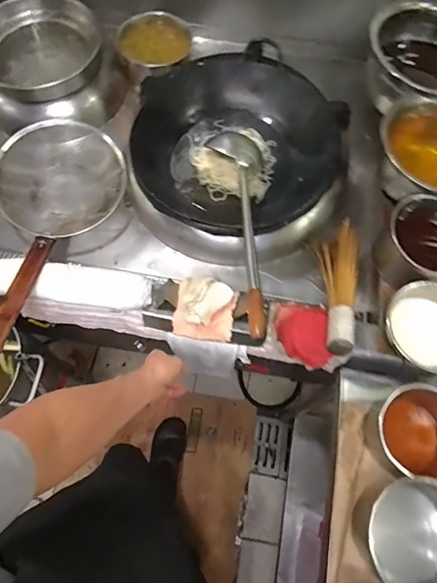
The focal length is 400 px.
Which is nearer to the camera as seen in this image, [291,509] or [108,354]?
[291,509]

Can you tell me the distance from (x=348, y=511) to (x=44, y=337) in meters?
0.83

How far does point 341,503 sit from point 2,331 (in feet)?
2.17

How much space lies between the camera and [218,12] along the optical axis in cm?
121.3

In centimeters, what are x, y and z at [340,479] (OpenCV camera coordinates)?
(21.7, 33.3, 70.5)

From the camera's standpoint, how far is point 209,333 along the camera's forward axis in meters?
0.77

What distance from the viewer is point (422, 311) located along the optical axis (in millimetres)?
755

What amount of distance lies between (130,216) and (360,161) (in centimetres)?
63.5

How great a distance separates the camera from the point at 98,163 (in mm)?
905

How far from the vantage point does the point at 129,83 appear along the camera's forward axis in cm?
104.7

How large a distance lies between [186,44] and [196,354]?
823mm

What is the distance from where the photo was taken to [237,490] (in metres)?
1.35

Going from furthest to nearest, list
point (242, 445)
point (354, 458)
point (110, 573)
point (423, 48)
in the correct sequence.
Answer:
point (242, 445), point (423, 48), point (354, 458), point (110, 573)

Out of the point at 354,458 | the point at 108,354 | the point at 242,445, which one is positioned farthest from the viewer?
the point at 108,354

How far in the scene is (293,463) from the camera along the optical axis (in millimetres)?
1201

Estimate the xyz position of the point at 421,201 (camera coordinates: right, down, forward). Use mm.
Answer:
(392, -173, 766)

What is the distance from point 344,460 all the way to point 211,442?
781mm

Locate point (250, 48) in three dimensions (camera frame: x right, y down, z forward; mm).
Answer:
(71, -545, 891)

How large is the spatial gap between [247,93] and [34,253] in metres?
0.59

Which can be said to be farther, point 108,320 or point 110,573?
point 108,320

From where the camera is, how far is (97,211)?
0.93 metres

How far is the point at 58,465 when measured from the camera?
1.377 ft

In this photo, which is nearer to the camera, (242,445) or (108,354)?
(242,445)
